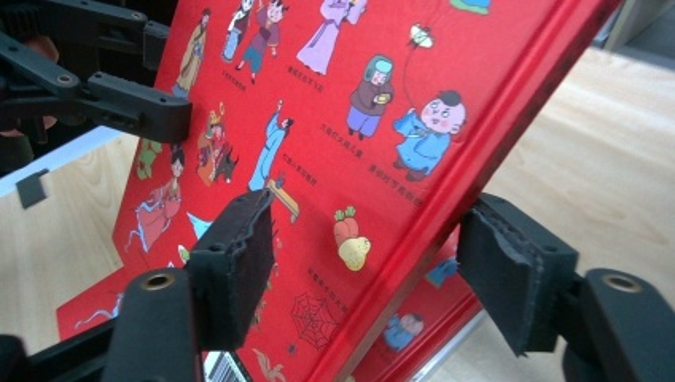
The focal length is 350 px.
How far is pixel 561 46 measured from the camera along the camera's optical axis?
0.062 m

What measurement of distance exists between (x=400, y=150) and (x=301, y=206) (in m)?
0.034

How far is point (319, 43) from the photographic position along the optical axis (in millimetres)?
98

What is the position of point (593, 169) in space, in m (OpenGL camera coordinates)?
(0.196, 0.016, -0.262)

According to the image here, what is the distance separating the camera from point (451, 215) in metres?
0.077

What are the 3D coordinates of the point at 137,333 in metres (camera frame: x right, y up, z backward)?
(-0.030, -0.022, -0.052)

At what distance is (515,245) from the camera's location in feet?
0.242

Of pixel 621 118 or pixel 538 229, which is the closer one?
pixel 538 229

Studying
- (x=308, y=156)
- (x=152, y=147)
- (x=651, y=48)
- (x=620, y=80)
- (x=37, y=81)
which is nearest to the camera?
(x=308, y=156)

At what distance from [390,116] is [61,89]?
0.135m

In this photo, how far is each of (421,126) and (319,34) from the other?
0.043m

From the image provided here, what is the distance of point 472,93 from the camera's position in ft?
0.233

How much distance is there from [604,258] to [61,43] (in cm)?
34.4

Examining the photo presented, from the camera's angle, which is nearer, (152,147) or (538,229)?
(538,229)

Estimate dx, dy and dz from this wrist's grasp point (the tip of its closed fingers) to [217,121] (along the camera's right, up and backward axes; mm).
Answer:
(-62, 37, -42)

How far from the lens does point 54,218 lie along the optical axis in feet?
1.021

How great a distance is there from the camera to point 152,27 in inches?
7.24

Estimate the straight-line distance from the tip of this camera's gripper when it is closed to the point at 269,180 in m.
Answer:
0.033

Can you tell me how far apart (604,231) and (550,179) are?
5.1cm

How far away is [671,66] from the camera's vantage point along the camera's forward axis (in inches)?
47.25

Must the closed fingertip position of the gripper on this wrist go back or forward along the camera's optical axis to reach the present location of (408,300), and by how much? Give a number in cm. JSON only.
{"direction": "forward", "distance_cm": 6.8}

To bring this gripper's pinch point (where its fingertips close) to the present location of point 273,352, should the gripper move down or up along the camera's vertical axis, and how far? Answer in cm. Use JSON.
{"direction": "down", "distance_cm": 4.7}

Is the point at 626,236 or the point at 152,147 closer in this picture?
the point at 152,147

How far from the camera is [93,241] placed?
0.944 feet

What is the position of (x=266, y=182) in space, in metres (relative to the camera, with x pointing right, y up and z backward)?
(-0.024, 0.003, -0.118)

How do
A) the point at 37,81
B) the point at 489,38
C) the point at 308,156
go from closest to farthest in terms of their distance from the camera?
the point at 489,38 < the point at 308,156 < the point at 37,81

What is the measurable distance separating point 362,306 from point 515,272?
3.6cm
